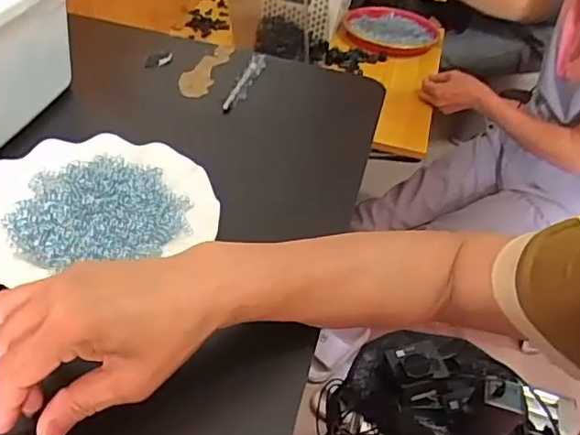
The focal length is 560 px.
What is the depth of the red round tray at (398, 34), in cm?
126.4
